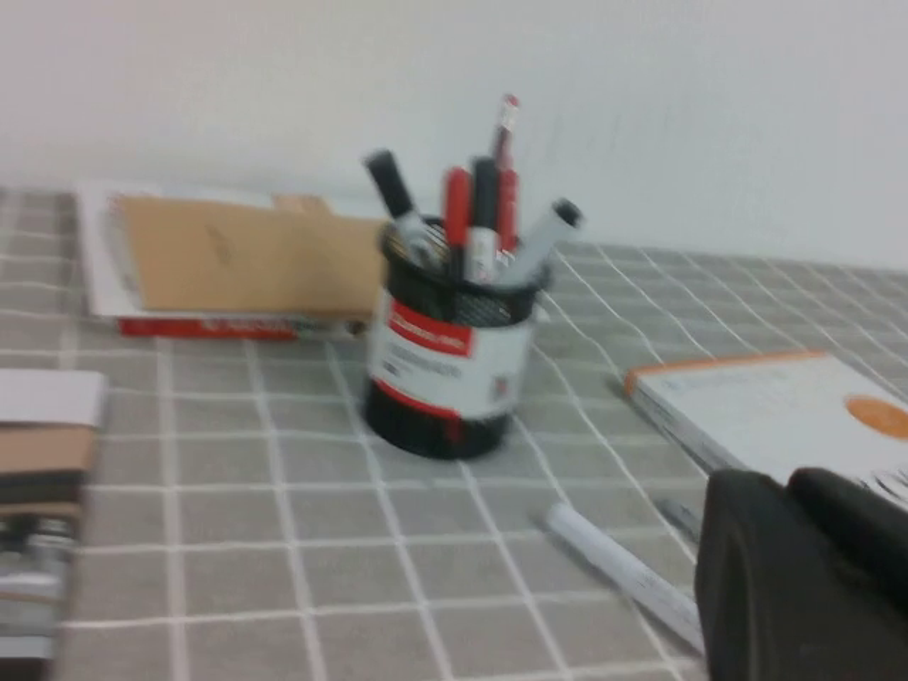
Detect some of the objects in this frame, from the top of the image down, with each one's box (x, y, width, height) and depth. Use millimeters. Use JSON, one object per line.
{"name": "black marker", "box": [365, 149, 76, 121], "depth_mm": 440}
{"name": "black marker", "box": [465, 156, 33, 128], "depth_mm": 437}
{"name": "red marker", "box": [443, 166, 28, 116], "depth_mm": 439}
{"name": "red marker", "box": [497, 169, 22, 85], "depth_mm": 444}
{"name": "white box", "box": [75, 180, 307, 159], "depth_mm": 490}
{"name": "brown cardboard piece", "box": [119, 197, 264, 122], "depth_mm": 566}
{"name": "gray marker", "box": [495, 199, 88, 88], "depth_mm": 407}
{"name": "black pen holder", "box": [363, 226, 187, 234], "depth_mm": 419}
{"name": "white book", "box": [626, 352, 282, 156], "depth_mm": 527}
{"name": "white marker", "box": [546, 504, 159, 150], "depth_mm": 376}

